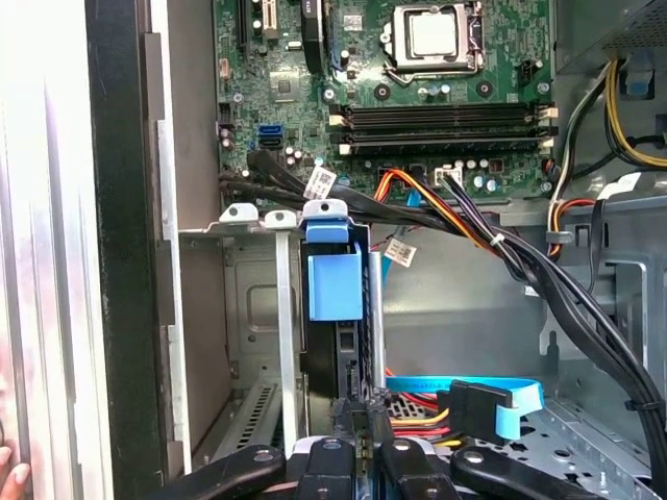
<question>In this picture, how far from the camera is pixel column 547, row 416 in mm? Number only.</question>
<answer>264</answer>
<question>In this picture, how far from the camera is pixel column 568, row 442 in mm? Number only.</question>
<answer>237</answer>
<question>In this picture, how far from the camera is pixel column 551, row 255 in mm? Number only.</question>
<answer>280</answer>
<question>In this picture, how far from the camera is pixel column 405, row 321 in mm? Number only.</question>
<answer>324</answer>
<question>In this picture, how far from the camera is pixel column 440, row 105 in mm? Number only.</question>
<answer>297</answer>
